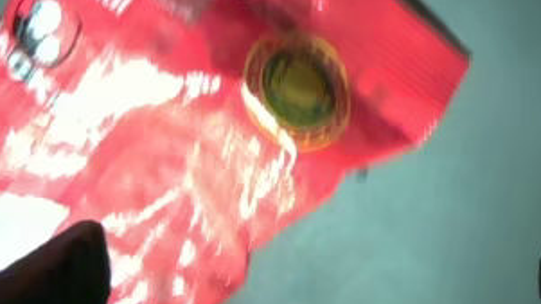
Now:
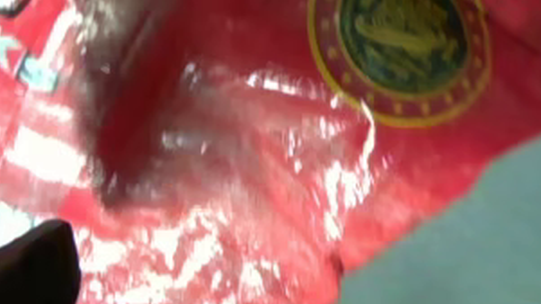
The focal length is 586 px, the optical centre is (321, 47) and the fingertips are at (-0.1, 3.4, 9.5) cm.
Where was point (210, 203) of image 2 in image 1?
[167, 192]
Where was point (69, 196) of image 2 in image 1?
[66, 190]
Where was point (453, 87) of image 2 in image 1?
[327, 124]
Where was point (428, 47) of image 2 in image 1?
[313, 100]
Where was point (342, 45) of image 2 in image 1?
[263, 95]
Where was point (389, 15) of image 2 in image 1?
[290, 79]
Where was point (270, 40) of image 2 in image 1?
[218, 89]
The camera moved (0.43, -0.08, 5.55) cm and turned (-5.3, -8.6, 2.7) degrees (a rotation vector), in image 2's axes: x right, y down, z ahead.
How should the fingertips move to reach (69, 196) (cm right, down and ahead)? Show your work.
Match in image 1: (66, 190)
Lens distortion: small
With the camera's turn undone = (66, 190) rotated by (5.3, 8.6, -2.7) degrees = (174, 137)
Parallax in x = 174 − 69 = 105 px
Pixels from centre = 174 − 321 = -147 px
Depth = (focal length × move right − pixels from centre × move ahead) / parallax = (586 × 0.43 − (-147) × 5.55) / 105 = (251.98 − (-815.85)) / 105 = 1067.83 / 105 = 10.2 cm
Right of the camera = (x − centre x) × depth / focal length = (69 − 321) × 10.2 / 586 = -4.4 cm
Down from the camera = (y − centre y) × depth / focal length = (196 − 47) × 10.2 / 586 = 2.6 cm
Offset = (right, down, depth) − fingertips = (-4.4, 2.6, 10.2) − (-0.1, 3.4, 9.5) = (-4.3, -0.8, 0.7) cm
Between the fingers? maybe
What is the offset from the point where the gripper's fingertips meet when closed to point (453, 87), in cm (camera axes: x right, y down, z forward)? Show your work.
Match in image 1: (327, 124)
Lens distortion: small
With the camera's turn undone = (327, 124) rotated by (5.3, 8.6, -2.7) degrees = (418, 67)
Parallax in x = 418 − 453 = -35 px
Pixels from centre = 418 − 321 = 97 px
Depth = (focal length × move right − pixels from centre × move ahead) / parallax = (586 × 0.43 − 97 × 5.55) / (-35) = (251.98 − 538.35) / (-35) = -286.37 / (-35) = 8.2 cm
Right of the camera = (x − centre x) × depth / focal length = (453 − 321) × 8.2 / 586 = 1.8 cm
Down from the camera = (y − centre y) × depth / focal length = (87 − 47) × 8.2 / 586 = 0.6 cm
Offset = (right, down, depth) − fingertips = (1.8, 0.6, 8.2) − (-0.1, 3.4, 9.5) = (1.9, -2.8, -1.3) cm
Between the fingers? no
